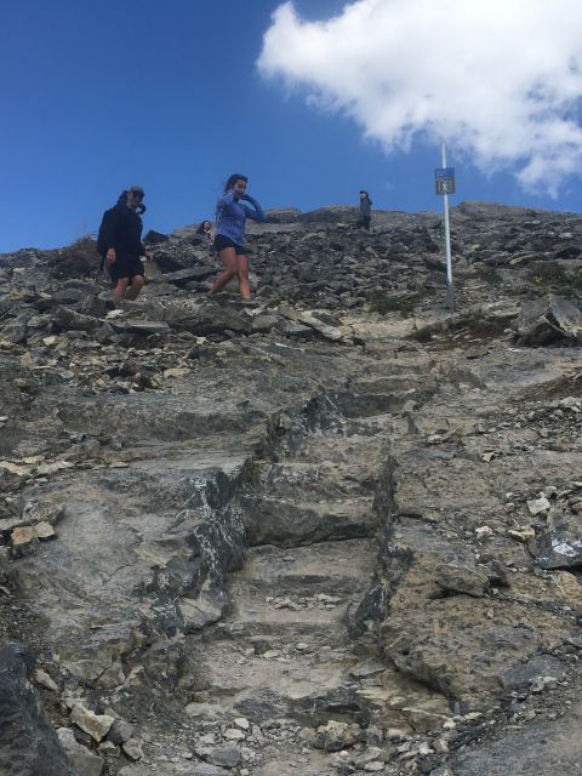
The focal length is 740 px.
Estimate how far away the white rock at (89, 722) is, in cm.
431.6
